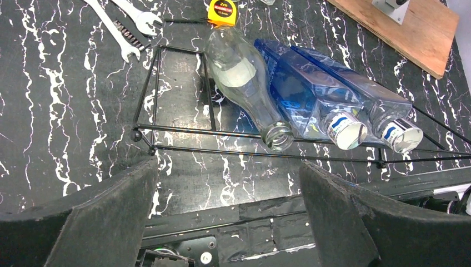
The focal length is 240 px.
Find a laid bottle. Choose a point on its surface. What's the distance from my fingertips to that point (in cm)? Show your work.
Where the fingertips would meet: pixel (227, 164), depth ~ 14.9 cm
Laid bottle: pixel (236, 63), depth ~ 33.2 cm
Ahead = object depth - fingertip depth = 33.2 - 14.9 = 18.3 cm
Right of the fingertips ~ 1.0 cm
Down from the fingertips ~ -11.7 cm
Distance = sqrt(ahead**2 + right**2 + down**2) = sqrt(18.3**2 + 1.0**2 + (-11.7)**2) = 21.7 cm
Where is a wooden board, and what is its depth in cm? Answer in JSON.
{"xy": [421, 38], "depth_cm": 63.1}
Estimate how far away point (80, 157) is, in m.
0.398
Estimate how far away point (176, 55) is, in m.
0.467
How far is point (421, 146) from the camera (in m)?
0.591
